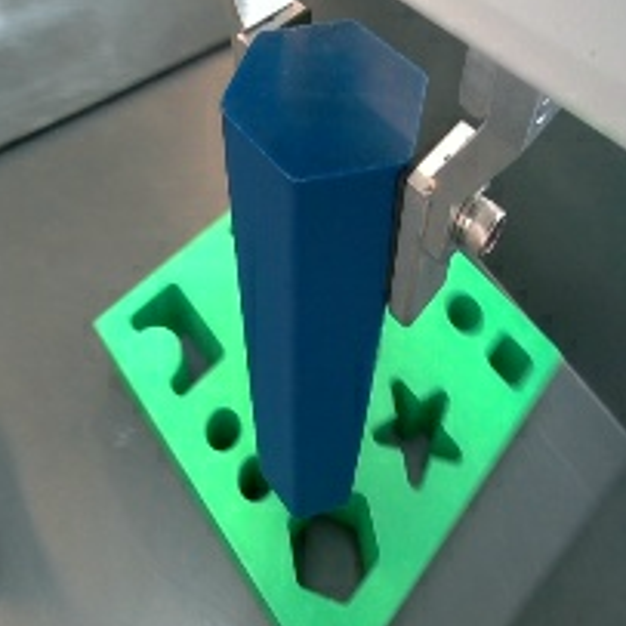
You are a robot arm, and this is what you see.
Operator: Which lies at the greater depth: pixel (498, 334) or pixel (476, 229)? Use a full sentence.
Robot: Between pixel (498, 334) and pixel (476, 229), the more distant from the lens is pixel (498, 334).
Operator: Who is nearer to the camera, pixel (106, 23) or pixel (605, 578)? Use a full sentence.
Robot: Measured from the camera, the closer of pixel (106, 23) and pixel (605, 578) is pixel (605, 578).
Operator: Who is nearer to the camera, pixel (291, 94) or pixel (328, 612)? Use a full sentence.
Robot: From the camera's viewpoint, the closer of pixel (291, 94) and pixel (328, 612) is pixel (291, 94).
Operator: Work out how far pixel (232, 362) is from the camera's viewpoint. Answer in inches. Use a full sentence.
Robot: Pixel (232, 362) appears at a camera distance of 12.5 in.
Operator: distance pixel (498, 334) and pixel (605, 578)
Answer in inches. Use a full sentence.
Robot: Pixel (498, 334) and pixel (605, 578) are 5.2 in apart.
